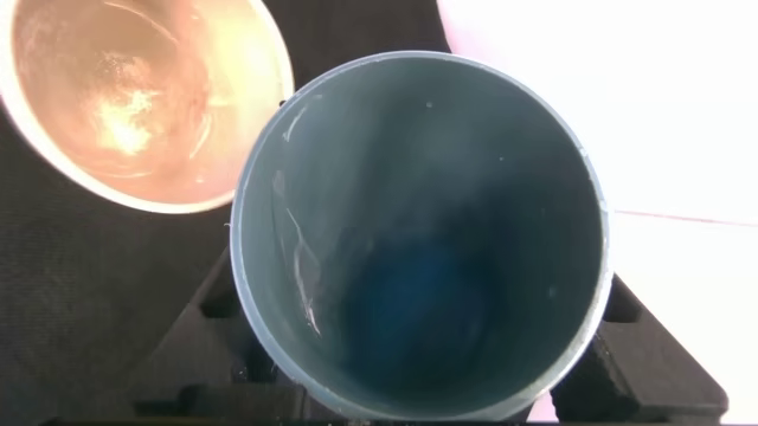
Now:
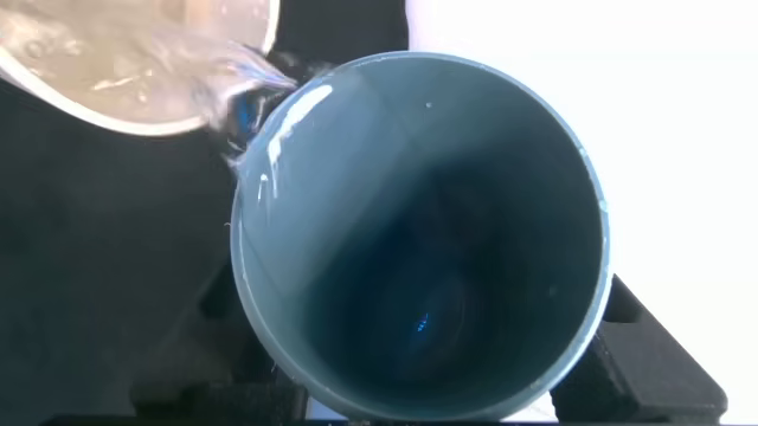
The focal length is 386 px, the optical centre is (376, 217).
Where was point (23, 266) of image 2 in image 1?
[142, 332]
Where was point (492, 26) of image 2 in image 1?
[539, 30]
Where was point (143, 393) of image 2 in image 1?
on the gripper
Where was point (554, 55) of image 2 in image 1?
[618, 39]
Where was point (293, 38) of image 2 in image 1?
hidden
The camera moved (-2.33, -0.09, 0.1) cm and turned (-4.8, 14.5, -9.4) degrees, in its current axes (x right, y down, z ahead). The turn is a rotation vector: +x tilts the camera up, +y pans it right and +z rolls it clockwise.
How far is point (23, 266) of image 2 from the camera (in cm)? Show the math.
Match in image 1: (142, 332)
Lens distortion: small
Without the rotation = (142, 332) rotated by (4.8, -14.5, 9.4) degrees = (-31, 263)
Parallax in x = -31 - 23 = -54 px
Pixels from centre = -31 - 376 = -407 px
Depth = (focal length * move right - pixels from centre * move ahead) / parallax = (386 * (-2.33) - (-407) * 0.1) / (-54) = (-899.38 - (-40.7)) / (-54) = -858.68 / (-54) = 15.9 cm
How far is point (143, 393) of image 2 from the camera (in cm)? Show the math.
Match in image 1: it moves with the camera, so can't triangulate
Depth by eye ≈ 6.5 cm
